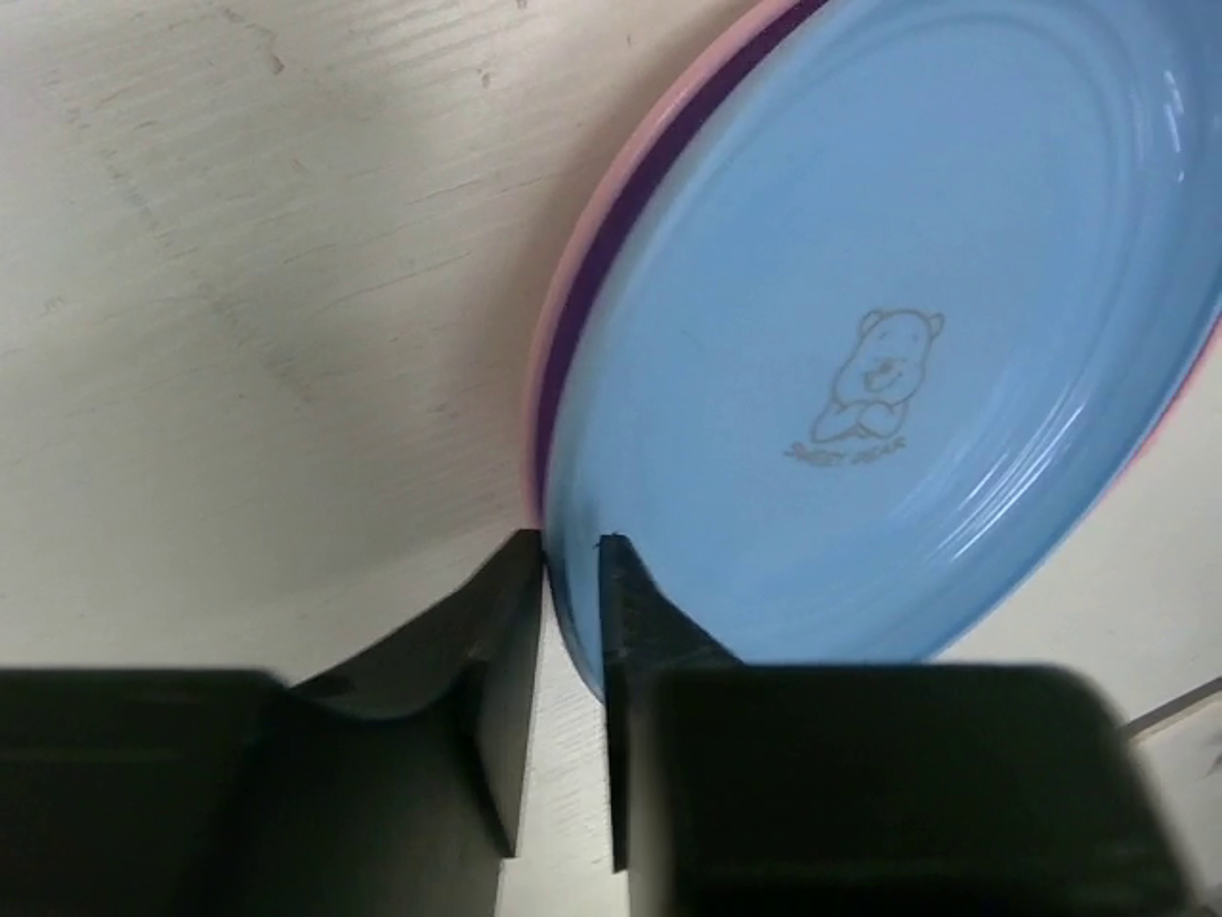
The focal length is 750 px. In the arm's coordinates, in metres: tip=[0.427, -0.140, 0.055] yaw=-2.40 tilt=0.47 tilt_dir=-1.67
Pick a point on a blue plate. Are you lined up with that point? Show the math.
Blue plate: at (905, 304)
Where the gripper would land: (554, 521)
Offset right in the image ~ 0.091 m
Offset up in the image ~ 0.031 m
Image right, in the arm's axes = (cos(yaw), sin(yaw)) = (cos(-2.40), sin(-2.40)) = (-0.737, -0.675)
Image up, in the arm's axes = (-sin(yaw), cos(yaw)) = (0.675, -0.737)
Move = offset right * image right + offset up * image up = 0.091 * (-0.737, -0.675) + 0.031 * (0.675, -0.737) = (-0.046, -0.084) m
New position = tip + move = (0.427, -0.140) + (-0.046, -0.084) = (0.381, -0.224) m
Distance to move = sqrt((-0.046)**2 + (-0.084)**2) = 0.096 m
Lined up (within 0.02 m)? 0.096 >= 0.02, so no
